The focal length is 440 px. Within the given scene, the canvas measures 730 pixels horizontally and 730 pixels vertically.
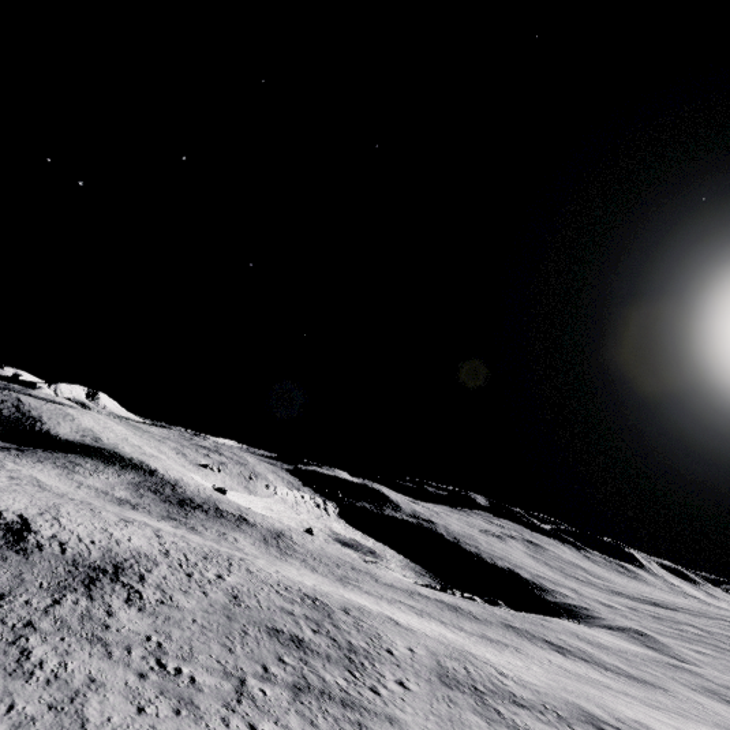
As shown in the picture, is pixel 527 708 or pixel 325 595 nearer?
pixel 527 708

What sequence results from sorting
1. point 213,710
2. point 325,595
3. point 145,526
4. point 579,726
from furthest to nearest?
1. point 145,526
2. point 325,595
3. point 579,726
4. point 213,710

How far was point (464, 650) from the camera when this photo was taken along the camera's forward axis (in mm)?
41924

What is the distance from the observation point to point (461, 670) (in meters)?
34.6

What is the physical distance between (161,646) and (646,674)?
74.4 meters

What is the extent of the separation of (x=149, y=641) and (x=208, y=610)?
288 inches

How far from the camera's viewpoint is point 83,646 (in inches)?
904

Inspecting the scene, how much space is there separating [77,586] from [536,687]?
123 ft

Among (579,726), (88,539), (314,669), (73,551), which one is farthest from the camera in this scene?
(88,539)

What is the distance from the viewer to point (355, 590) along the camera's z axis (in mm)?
62436

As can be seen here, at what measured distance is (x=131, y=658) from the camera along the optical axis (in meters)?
23.0

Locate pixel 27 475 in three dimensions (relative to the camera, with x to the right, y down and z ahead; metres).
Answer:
(-53.49, 18.23, 72.98)

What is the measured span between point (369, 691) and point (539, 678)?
23428mm

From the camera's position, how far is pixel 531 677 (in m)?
39.1

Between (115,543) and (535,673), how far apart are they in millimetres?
42759

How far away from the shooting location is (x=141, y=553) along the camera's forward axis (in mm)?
39797

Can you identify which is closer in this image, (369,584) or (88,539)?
(88,539)

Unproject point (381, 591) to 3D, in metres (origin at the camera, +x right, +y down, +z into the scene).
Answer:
(2.99, 37.20, 69.07)

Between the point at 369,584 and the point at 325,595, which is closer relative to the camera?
the point at 325,595

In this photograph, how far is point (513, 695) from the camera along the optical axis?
3224cm

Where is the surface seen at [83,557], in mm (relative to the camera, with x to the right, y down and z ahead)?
(-21910, 15389, 35234)

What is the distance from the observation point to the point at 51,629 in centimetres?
2375

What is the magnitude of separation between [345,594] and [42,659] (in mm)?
38892
